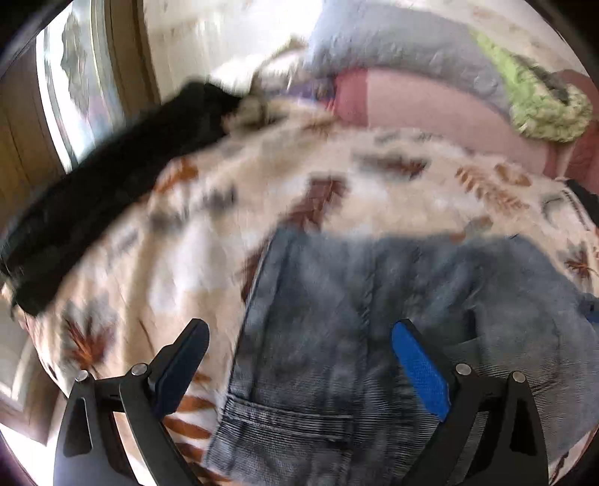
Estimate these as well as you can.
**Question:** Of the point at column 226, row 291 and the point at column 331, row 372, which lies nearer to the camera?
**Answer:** the point at column 331, row 372

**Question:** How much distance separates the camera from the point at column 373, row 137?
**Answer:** 16.8 inches

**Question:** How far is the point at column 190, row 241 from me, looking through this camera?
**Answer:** 8.1 inches

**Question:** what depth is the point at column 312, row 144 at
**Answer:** 15.1 inches

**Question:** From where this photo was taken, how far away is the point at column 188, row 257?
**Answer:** 7.6 inches

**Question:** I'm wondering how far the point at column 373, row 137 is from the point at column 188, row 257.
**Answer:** 17.1 inches

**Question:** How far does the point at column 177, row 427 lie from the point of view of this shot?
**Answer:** 4.0 inches

